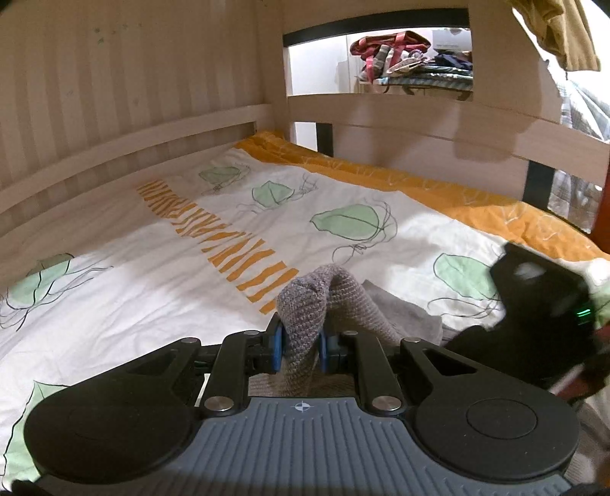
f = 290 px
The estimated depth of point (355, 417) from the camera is fifty-six millimetres.
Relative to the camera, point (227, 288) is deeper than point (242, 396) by three hundred seventy-one millimetres.
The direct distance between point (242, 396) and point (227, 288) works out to three hundred eighty-five millimetres.
